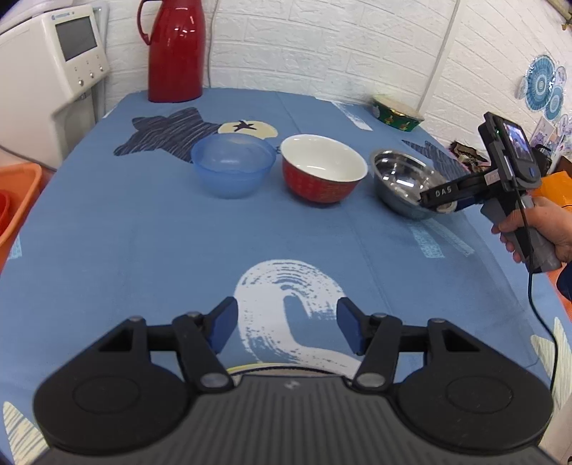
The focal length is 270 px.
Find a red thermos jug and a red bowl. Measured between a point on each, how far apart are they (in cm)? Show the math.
Red thermos jug: pixel (175, 44), depth: about 41.2 cm
Red bowl: pixel (314, 155), depth: about 35.4 cm
Gap in the image plane: about 40.8 cm
Depth gap = 41.2 - 35.4 = 5.8 cm
Total distance = sqrt(gap in the image plane^2 + depth gap^2) = sqrt(40.8^2 + 5.8^2) = 41.2 cm
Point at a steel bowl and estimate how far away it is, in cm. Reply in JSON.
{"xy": [400, 176], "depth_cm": 39.4}
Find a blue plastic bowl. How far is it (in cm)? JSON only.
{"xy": [231, 164], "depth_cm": 35.4}
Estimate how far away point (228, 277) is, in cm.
23.4
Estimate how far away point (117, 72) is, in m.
0.481
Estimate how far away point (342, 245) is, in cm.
29.1
